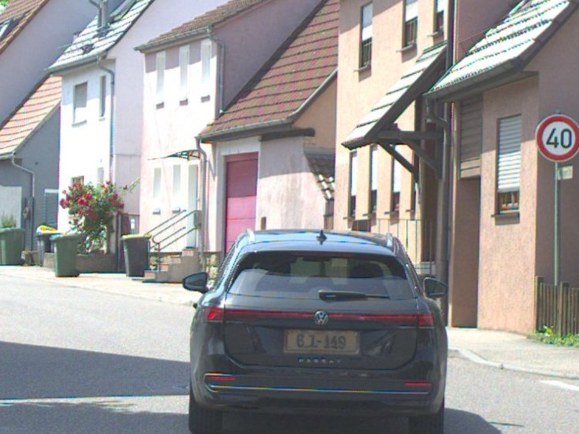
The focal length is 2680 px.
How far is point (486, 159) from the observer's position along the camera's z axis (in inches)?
1555

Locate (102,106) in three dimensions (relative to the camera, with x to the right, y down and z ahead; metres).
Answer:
(-5.35, -3.15, 76.68)

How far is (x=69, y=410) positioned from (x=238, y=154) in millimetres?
40855

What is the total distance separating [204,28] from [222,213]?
613 centimetres

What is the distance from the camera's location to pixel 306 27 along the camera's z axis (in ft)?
204

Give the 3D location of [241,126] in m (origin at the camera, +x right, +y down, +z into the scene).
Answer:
(-1.08, -2.03, 60.83)

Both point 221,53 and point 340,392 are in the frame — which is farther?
point 221,53

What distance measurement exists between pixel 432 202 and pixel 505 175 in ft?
18.6

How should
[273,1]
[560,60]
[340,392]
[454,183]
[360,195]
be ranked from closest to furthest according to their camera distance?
[340,392]
[560,60]
[454,183]
[360,195]
[273,1]

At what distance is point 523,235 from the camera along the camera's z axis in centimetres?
3681

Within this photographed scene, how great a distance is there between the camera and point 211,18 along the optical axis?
237 ft

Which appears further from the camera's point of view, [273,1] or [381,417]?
[273,1]

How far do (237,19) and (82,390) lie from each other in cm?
3938

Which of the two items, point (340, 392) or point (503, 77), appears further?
point (503, 77)

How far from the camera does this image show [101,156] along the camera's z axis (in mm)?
76178

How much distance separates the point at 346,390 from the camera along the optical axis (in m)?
17.6

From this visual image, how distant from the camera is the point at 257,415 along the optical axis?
1794 centimetres

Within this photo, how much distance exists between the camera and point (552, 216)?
3505cm

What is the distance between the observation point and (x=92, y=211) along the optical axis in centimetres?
7671

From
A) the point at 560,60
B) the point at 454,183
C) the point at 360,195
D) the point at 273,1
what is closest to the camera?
the point at 560,60

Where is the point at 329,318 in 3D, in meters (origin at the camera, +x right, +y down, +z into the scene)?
(0.26, 0.65, 17.47)

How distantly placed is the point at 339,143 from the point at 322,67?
11.2 ft

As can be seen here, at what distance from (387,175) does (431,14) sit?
4579mm
